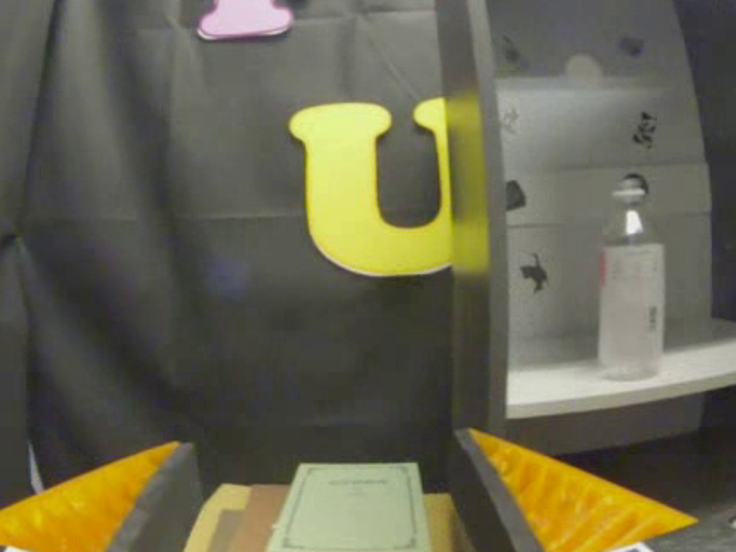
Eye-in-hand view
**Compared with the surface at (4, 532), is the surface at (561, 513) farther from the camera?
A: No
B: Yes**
B: Yes

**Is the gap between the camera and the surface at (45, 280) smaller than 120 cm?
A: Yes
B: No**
A: Yes

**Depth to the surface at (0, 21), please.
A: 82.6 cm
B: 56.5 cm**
B: 56.5 cm

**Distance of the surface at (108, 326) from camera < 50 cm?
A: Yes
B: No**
B: No

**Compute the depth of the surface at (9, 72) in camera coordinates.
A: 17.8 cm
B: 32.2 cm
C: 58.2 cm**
C: 58.2 cm

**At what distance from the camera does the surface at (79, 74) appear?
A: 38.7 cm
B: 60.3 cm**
B: 60.3 cm

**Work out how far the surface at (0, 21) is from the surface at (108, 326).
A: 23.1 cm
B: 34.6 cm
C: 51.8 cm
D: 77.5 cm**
C: 51.8 cm

